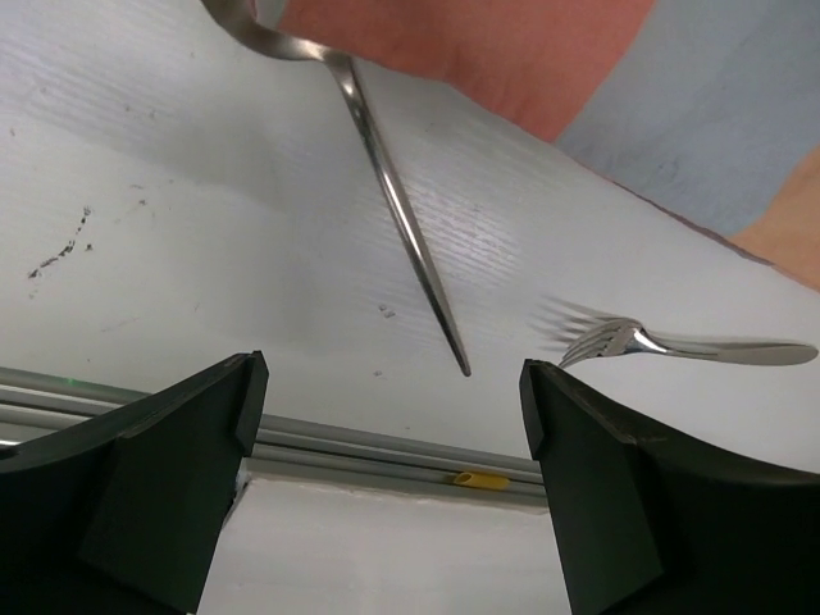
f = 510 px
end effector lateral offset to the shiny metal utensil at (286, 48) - 3.1 cm to the left
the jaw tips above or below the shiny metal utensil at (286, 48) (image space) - below
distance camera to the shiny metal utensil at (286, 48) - 14.6 cm
